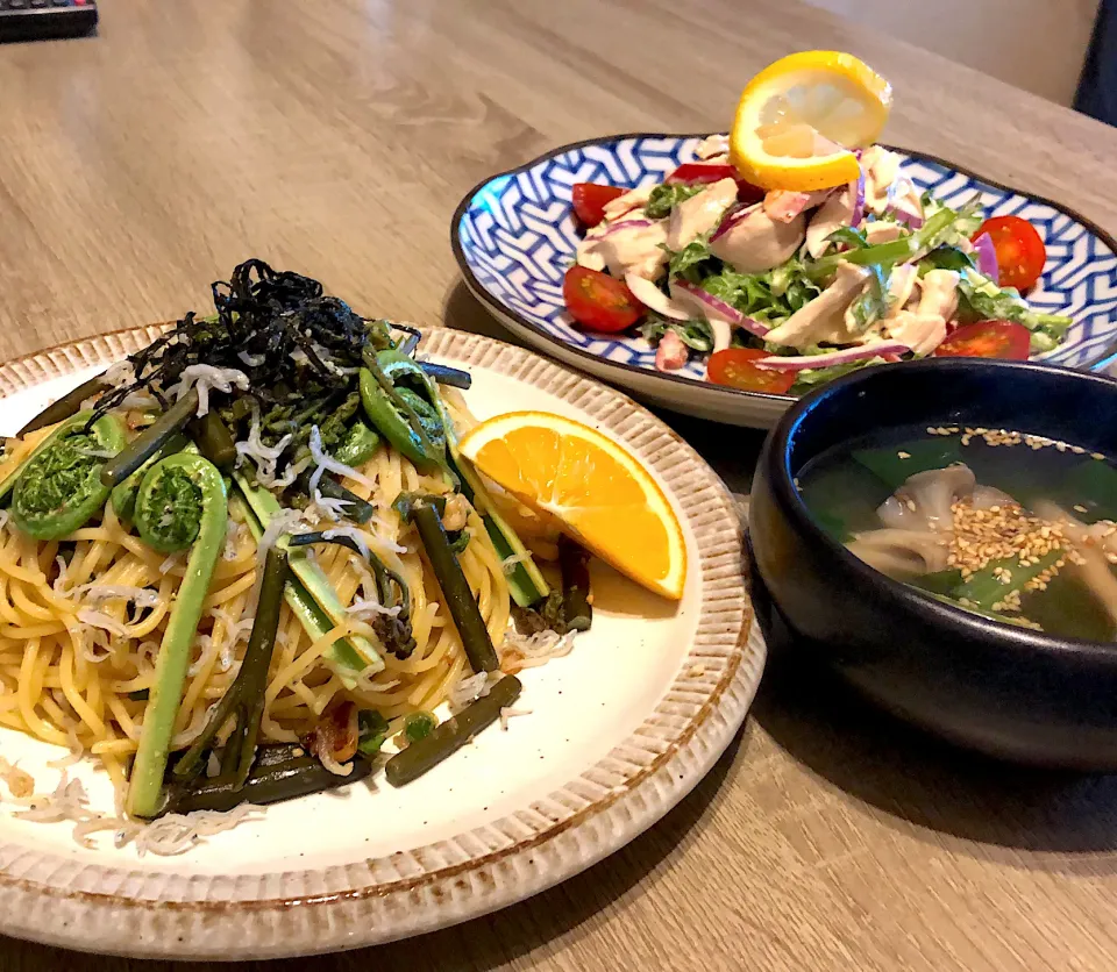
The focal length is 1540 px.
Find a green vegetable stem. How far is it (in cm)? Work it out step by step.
Position in the image: (184, 610)
Edge pixels: (149, 816), (194, 457)
Apparent size = √((194 − 149)² + (816 − 457)²) = 362 px
Physical size ≈ 8.4 cm
Distance = focal length × physical size ÷ apparent size = 1540 × 8.4 ÷ 362 = 35.7 cm
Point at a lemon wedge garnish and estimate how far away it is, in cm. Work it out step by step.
Position in the image: (808, 121)
Edge pixels: (737, 166), (880, 76)
Apparent size = √((880 − 737)² + (166 − 76)²) = 169 px
Physical size ≈ 5.6 cm
Distance = focal length × physical size ÷ apparent size = 1540 × 5.6 ÷ 169 = 51.0 cm
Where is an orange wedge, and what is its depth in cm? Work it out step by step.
Position in the image: (587, 493)
Edge pixels: (489, 421), (684, 565)
Apparent size = √((684 − 489)² + (565 − 421)²) = 242 px
Physical size ≈ 6.3 cm
Distance = focal length × physical size ÷ apparent size = 1540 × 6.3 ÷ 242 = 40.1 cm
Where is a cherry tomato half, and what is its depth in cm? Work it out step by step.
Position in the image: (988, 341)
Edge pixels: (934, 349), (1031, 338)
Apparent size = √((1031 − 934)² + (349 − 338)²) = 98 px
Physical size ≈ 3.0 cm
Distance = focal length × physical size ÷ apparent size = 1540 × 3.0 ÷ 98 = 47.1 cm
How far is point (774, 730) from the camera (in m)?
0.376
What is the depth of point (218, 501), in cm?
36.1
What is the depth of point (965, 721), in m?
0.334
